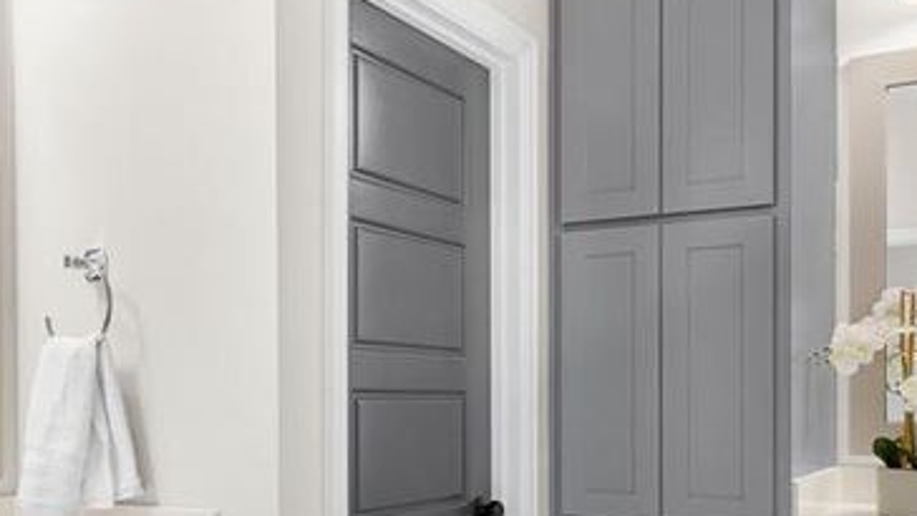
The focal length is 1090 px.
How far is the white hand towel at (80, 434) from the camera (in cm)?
204.3
